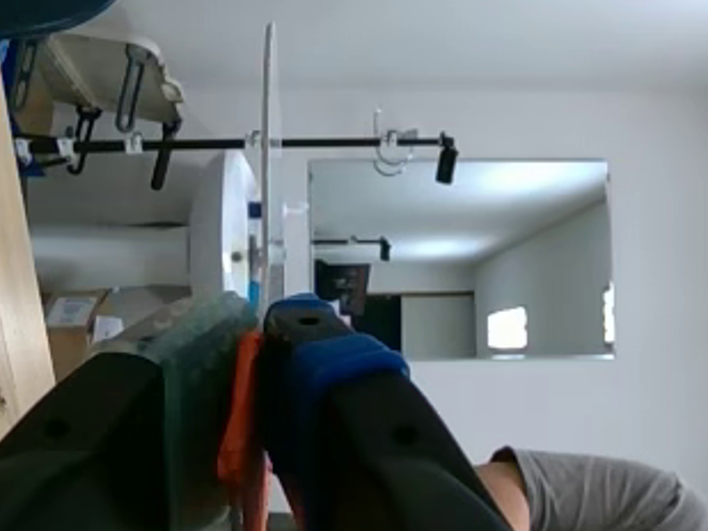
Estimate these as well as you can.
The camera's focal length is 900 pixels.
Measured from the camera, the point at (340, 188) is 2.67 m away.
The point at (567, 284) sits 2.73 m from the camera.
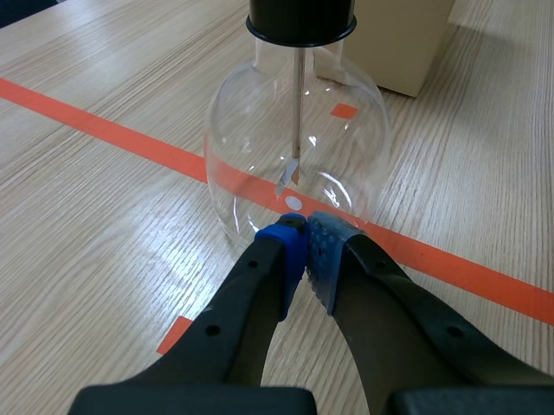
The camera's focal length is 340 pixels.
Measured from the camera, the thin metal rod at (296, 105) is 0.13 m away.
The point at (79, 108) sits 0.28 m from the camera.
